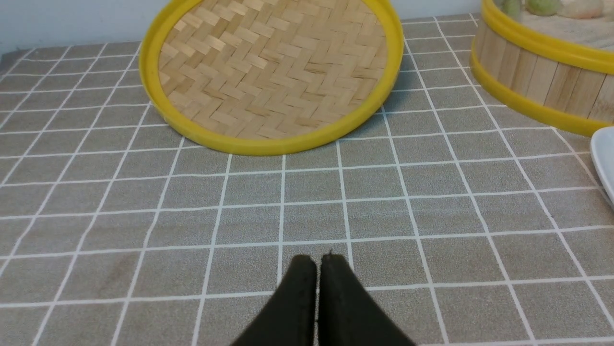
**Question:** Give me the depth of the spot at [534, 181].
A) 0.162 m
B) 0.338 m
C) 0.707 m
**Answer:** B)

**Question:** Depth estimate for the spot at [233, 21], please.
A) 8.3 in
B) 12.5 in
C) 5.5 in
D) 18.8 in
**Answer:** D)

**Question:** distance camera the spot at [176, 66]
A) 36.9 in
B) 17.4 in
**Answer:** B)

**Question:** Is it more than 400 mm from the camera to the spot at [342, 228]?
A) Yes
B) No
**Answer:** B)

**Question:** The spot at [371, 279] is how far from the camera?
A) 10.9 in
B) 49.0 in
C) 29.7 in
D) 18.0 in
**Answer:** A)

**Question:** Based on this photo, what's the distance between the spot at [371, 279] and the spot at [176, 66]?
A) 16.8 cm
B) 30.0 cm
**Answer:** B)

